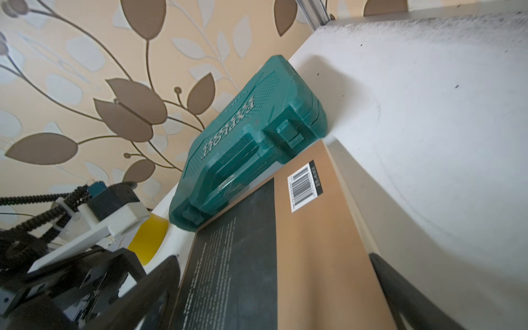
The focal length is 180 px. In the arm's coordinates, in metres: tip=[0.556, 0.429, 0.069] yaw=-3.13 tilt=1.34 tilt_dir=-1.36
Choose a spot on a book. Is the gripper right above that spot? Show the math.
Book: at (300, 228)
Spot straight below the gripper: (301, 282)
Error right in the picture ≈ 0.001 m
Error up in the picture ≈ 0.033 m
Picture right, in the arm's axes = (cos(yaw), sin(yaw)) = (cos(-3.13), sin(-3.13)) = (-1.000, -0.012)
Picture up, in the arm's axes = (-sin(yaw), cos(yaw)) = (0.012, -1.000)
Move = error right × picture right + error up × picture up = 0.001 × (-1.000, -0.012) + 0.033 × (0.012, -1.000) = (-0.001, -0.033) m
Goal = tip + move = (0.556, 0.429) + (-0.001, -0.033) = (0.555, 0.396) m
Length of the move = √((-0.001)² + (-0.033)²) = 0.033 m
Lined up (within 0.02 m)? 0.033 ≥ 0.02, so no
